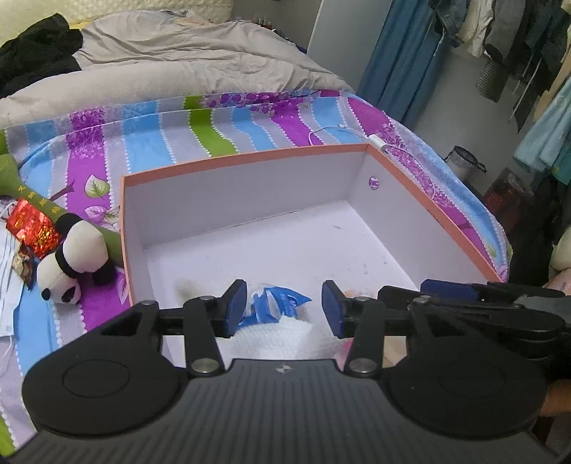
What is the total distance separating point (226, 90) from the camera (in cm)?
55.6

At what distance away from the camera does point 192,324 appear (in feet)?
0.266

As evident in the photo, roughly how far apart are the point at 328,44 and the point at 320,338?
2.007 m

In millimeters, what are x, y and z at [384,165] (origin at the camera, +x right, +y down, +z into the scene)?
(142, -84, 359)

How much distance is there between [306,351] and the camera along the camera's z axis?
192 mm

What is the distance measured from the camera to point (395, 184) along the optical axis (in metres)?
0.350

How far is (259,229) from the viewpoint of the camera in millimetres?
370

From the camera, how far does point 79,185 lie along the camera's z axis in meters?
0.332

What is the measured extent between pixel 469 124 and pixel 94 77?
89.63 inches

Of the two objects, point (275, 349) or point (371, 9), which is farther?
point (371, 9)

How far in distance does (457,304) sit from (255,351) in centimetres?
15.9

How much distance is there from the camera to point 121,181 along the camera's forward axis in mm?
221

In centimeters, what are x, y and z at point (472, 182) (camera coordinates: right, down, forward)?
(150.6, -33.9, 174.9)

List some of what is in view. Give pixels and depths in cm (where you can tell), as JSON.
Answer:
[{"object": "blue-and-white packet", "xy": [277, 303], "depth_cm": 23.8}, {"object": "green plush stalk", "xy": [25, 189]}, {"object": "red foil packet", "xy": [34, 228]}, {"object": "grey duvet", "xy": [196, 46], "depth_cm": 68.1}, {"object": "panda plush", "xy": [77, 257], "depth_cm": 22.2}, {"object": "white cloth", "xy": [286, 339], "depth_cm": 20.5}]

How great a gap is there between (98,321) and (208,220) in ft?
0.623

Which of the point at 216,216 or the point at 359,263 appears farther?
the point at 359,263

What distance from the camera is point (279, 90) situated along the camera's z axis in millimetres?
639

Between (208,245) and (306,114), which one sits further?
(306,114)
